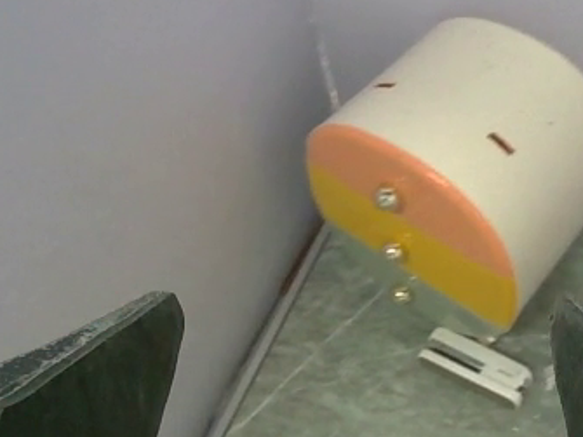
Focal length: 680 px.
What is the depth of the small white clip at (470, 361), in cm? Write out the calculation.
Actual size ≈ 9.9 cm
Edge pixels: (429, 340), (522, 387)
Apparent size = √((522 − 429)² + (387 − 340)²) = 104 px
Depth = focal length × actual size / apparent size = 680 × 9.9 / 104 = 64.7 cm
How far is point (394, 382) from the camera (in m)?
0.674
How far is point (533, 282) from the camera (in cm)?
56.9
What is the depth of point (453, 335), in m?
0.665
